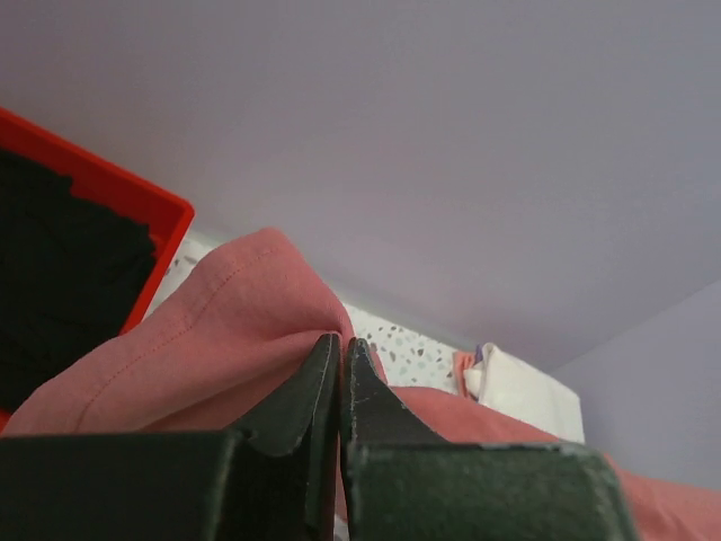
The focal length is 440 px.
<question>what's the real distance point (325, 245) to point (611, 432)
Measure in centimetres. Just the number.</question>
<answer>67.9</answer>
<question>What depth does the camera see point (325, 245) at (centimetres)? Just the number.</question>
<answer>71.6</answer>
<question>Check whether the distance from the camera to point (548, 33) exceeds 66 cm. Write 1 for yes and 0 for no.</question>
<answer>0</answer>
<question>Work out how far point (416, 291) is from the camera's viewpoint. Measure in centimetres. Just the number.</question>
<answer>80.5</answer>
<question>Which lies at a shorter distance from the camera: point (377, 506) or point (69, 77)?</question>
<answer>point (377, 506)</answer>
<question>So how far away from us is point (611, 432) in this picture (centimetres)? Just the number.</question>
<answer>86.6</answer>
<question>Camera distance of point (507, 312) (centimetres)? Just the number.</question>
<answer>86.3</answer>
